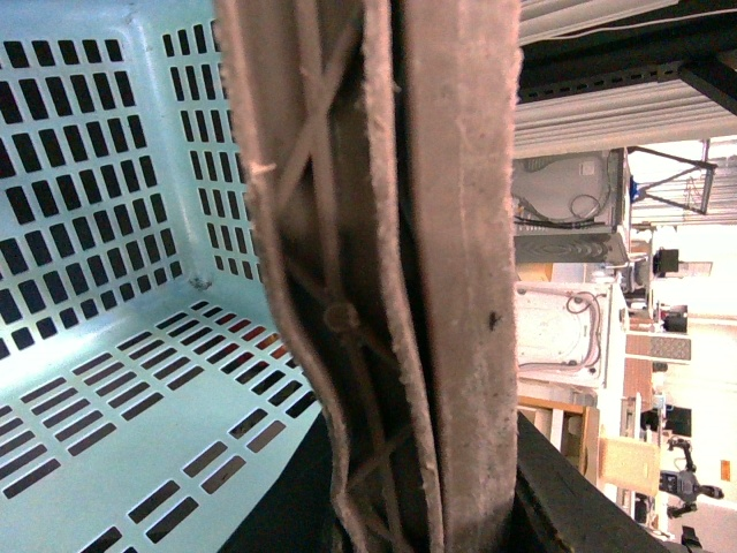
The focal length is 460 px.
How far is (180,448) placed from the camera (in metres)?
0.246

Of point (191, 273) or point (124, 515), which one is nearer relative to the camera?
point (124, 515)

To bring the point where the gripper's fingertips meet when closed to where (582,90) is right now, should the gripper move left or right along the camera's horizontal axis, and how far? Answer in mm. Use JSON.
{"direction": "right", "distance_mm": 326}

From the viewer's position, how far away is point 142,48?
0.295 metres

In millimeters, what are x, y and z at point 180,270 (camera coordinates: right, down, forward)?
(-147, -9, 357)

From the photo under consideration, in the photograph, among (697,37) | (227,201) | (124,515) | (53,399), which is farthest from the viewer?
(697,37)

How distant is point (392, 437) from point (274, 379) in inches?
9.01

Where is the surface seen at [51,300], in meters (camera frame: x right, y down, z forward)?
(-0.205, 0.012, 0.294)

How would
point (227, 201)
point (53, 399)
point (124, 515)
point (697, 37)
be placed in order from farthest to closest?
1. point (697, 37)
2. point (227, 201)
3. point (53, 399)
4. point (124, 515)

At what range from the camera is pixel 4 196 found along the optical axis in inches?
10.35

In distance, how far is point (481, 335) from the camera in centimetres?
7.1

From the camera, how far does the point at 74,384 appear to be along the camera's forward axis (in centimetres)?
28.9

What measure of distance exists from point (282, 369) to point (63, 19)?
0.792 feet

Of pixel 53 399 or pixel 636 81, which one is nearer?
pixel 53 399

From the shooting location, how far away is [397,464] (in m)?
0.071

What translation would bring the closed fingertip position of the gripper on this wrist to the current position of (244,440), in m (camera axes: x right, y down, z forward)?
(-0.077, 0.065, 0.149)

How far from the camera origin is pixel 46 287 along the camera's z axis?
291 mm

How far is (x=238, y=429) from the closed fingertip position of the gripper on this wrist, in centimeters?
18.5

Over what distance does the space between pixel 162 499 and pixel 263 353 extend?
0.359 feet

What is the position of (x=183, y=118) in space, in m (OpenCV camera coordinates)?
(-0.127, -0.113, 0.314)

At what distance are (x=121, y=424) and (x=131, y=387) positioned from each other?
30 mm

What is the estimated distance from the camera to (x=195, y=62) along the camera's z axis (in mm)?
295

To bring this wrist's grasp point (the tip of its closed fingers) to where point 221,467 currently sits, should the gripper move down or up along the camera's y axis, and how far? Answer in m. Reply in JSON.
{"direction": "down", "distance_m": 0.074}

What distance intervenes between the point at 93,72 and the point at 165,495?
250 mm

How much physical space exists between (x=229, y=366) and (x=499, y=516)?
255mm

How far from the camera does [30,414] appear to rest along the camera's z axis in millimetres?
269

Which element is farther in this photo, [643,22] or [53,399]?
[643,22]
